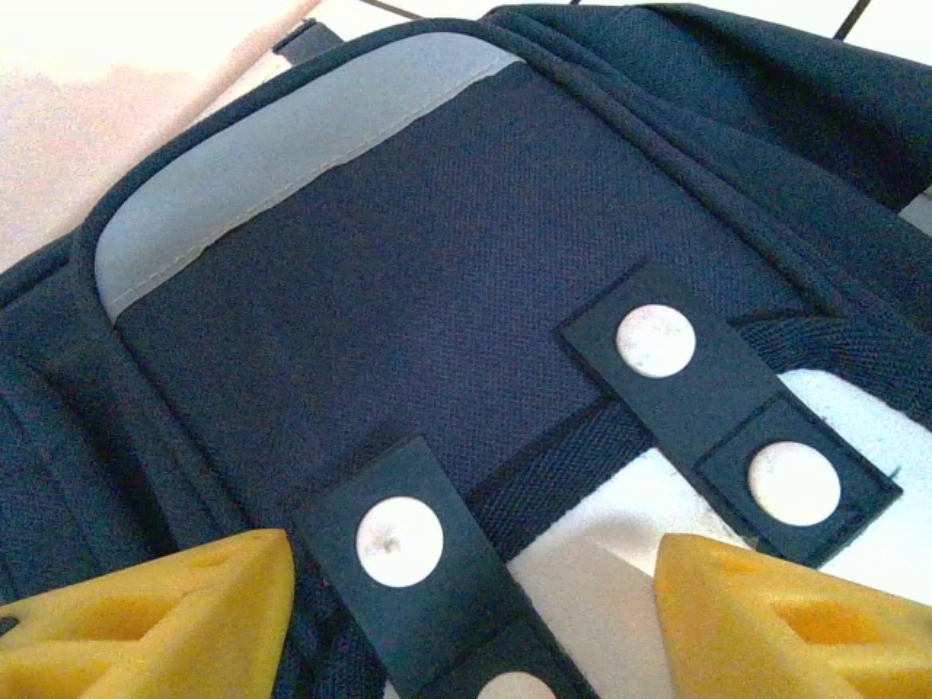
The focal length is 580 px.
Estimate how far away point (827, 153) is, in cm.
14.1
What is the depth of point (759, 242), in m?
0.12
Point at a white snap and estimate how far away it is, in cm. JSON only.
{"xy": [794, 484], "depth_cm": 9.6}
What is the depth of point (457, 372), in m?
0.11
